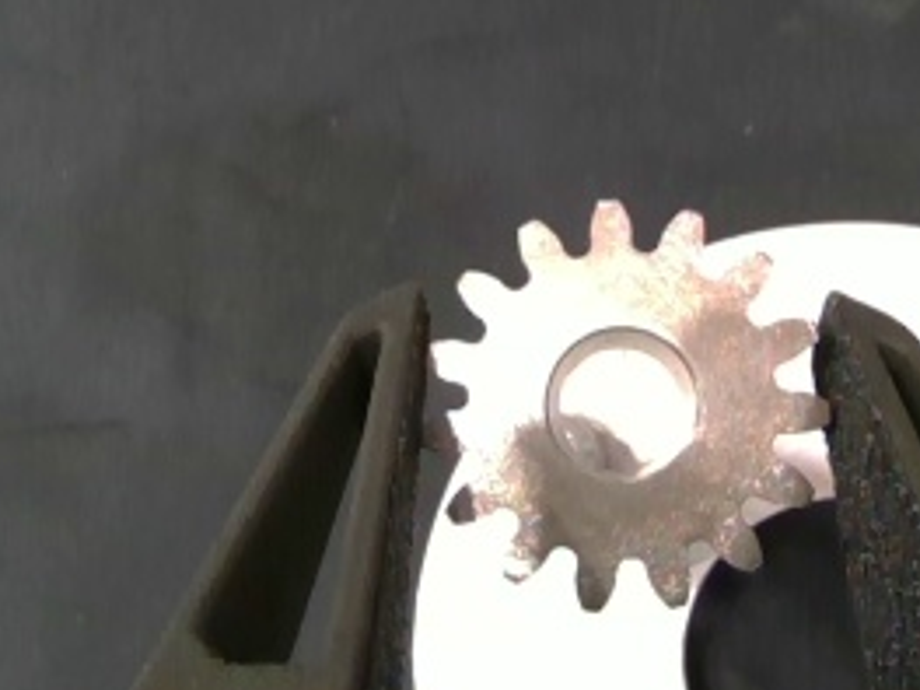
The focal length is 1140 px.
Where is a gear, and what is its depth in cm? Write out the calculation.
Location: (620, 341)
Endpoints: (458, 451), (773, 369)
Apparent size = √((773 − 458)² + (451 − 369)²) = 325 px
Actual size ≈ 3.3 cm
Distance from the camera = focal length × actual size ÷ apparent size = 1140 × 3.3 ÷ 325 = 11.6 cm
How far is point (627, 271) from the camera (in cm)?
11.5
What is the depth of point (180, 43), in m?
0.205
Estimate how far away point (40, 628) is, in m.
0.198
